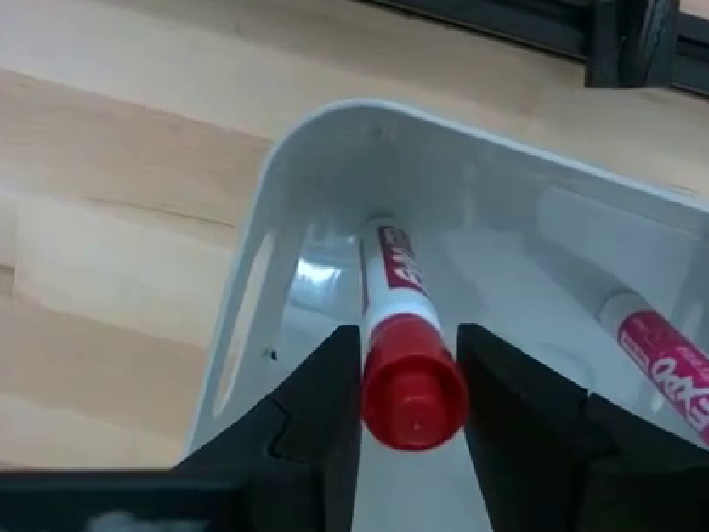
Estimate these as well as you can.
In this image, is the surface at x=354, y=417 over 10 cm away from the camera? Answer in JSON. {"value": false}
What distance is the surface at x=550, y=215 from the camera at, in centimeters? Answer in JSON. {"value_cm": 20.1}
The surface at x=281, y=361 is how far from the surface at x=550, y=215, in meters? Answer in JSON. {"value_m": 0.117}
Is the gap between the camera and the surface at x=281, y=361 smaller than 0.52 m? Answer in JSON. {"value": true}
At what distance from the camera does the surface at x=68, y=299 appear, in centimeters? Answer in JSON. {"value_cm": 22.3}
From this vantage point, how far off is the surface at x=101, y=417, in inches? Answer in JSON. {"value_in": 9.3}
